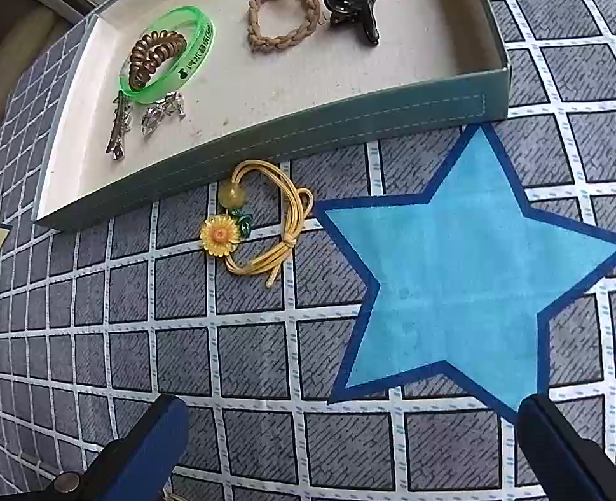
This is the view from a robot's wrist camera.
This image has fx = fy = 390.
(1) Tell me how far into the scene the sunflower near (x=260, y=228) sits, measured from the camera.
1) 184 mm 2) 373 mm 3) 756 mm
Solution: 1
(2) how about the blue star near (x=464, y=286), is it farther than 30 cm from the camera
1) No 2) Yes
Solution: 1
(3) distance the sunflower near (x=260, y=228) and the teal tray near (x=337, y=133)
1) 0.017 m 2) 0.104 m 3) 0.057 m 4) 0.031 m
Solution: 3
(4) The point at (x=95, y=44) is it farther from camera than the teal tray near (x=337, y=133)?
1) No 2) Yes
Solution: 2
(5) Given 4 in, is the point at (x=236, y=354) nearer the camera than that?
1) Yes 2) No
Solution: 2
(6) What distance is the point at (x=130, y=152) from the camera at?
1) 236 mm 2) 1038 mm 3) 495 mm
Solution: 1
